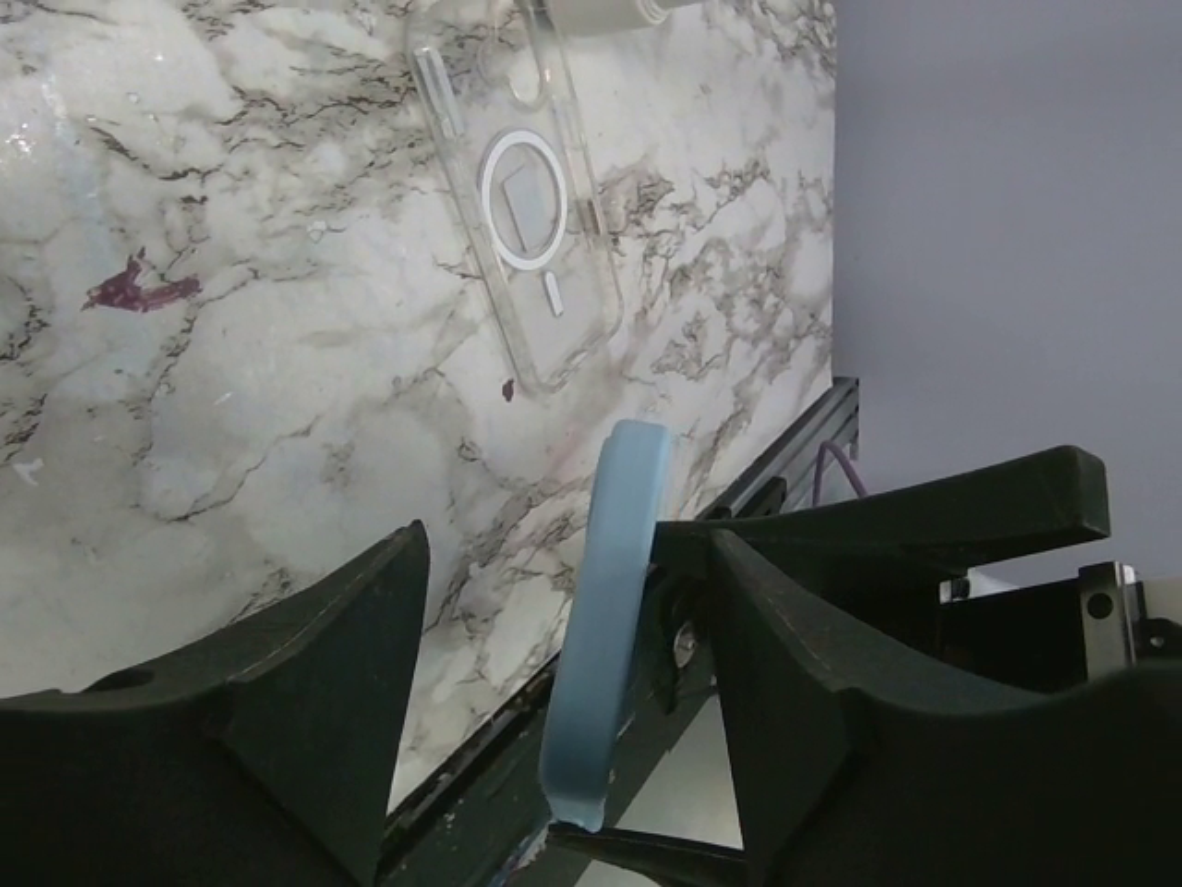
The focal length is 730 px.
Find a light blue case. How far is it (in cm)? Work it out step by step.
Pixel: (584, 716)
Edges: (571, 618), (636, 630)
Apparent size = sqrt((636 - 571)^2 + (630 - 618)^2) = 66 px
Real size: about 1.1 cm
Distance from the camera = focal length * real size / apparent size = 730 * 1.1 / 66 = 12.2 cm
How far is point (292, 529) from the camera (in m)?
0.23
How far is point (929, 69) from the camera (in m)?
0.59
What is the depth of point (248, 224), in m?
0.20
